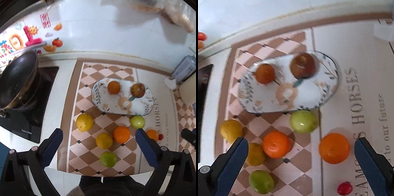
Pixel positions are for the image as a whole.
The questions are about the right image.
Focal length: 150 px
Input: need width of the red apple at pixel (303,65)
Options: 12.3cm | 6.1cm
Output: 6.1cm
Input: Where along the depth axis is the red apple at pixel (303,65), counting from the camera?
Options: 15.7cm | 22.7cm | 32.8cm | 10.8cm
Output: 32.8cm
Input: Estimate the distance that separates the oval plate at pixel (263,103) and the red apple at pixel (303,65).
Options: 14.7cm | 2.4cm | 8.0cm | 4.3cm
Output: 14.7cm
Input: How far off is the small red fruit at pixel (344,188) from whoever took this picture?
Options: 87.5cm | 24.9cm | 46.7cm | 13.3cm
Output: 24.9cm
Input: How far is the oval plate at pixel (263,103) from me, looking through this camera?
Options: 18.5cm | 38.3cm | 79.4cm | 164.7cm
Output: 38.3cm
